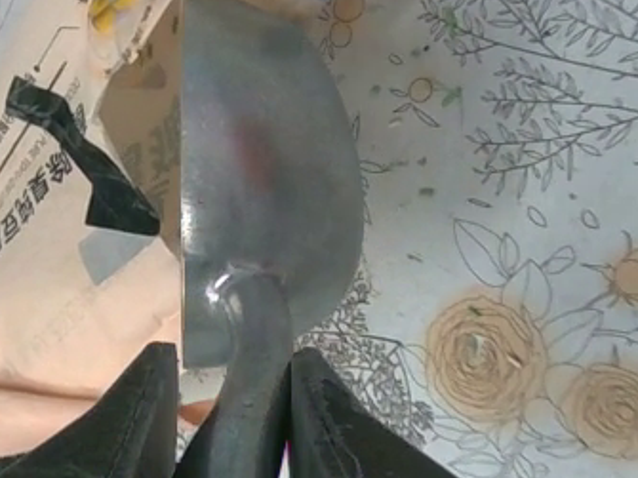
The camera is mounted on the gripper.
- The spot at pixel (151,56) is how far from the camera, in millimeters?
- about 248 mm
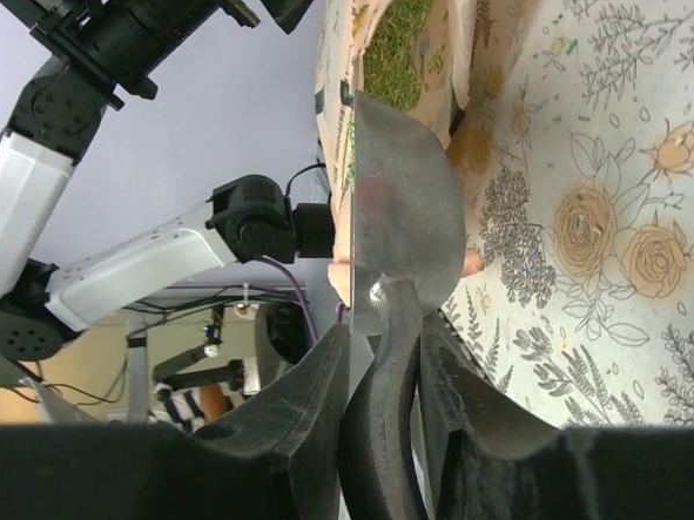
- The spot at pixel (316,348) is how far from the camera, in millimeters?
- about 118 mm
